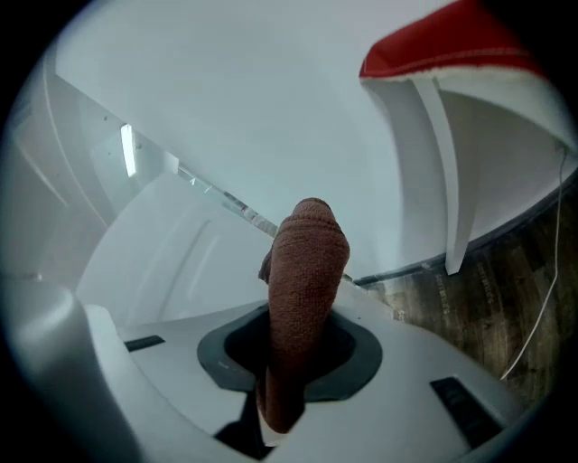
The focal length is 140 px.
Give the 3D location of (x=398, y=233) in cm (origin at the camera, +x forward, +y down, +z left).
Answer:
(33.9, 0.3, -31.3)

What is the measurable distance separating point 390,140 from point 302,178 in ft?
0.59

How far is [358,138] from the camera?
0.19 metres

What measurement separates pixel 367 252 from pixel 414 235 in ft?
0.54

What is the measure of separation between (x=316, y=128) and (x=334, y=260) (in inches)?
8.86

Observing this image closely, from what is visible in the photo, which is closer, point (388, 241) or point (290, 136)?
point (290, 136)

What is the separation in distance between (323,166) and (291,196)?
0.344 feet

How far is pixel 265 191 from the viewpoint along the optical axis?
320 mm

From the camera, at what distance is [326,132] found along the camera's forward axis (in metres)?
0.20

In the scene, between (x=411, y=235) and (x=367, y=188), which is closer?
(x=367, y=188)

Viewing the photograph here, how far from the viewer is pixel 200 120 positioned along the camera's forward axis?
19.7 centimetres

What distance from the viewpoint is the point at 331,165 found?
242 millimetres

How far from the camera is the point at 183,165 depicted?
0.28 meters

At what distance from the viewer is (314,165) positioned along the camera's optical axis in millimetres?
248

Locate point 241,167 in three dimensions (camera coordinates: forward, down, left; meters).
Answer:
(0.278, -0.145, 0.111)

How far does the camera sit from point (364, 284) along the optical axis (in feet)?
2.16

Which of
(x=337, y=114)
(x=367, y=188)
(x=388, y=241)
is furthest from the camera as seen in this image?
(x=388, y=241)

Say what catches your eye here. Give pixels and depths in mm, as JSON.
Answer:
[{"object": "brown cloth", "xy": [306, 272], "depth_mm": 71}]
